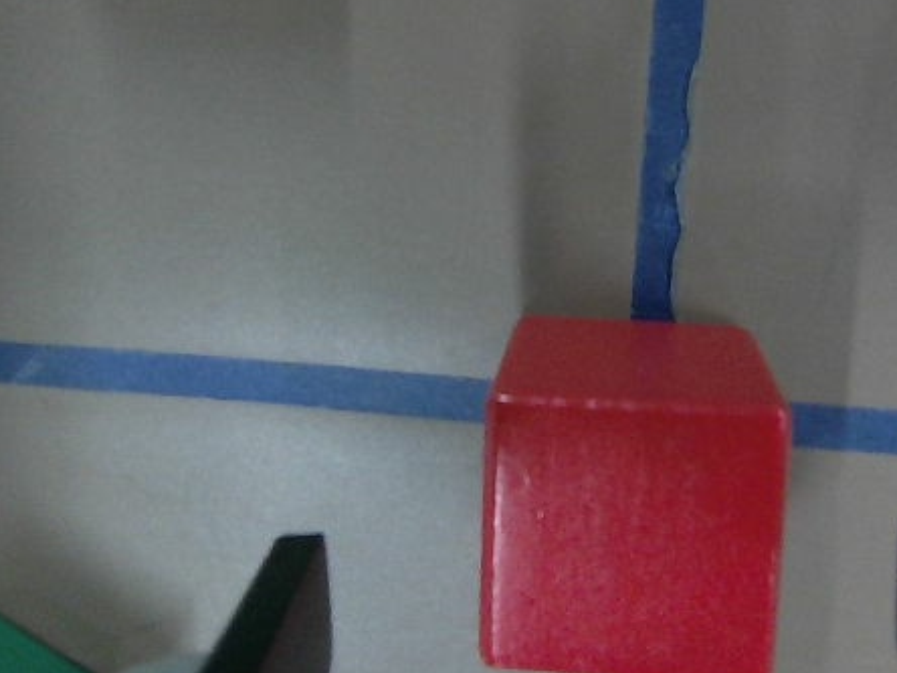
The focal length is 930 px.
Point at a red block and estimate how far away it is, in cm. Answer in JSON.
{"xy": [639, 433], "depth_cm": 15.2}
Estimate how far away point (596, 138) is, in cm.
19.1
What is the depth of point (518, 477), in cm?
15.4
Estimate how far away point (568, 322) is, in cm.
19.2
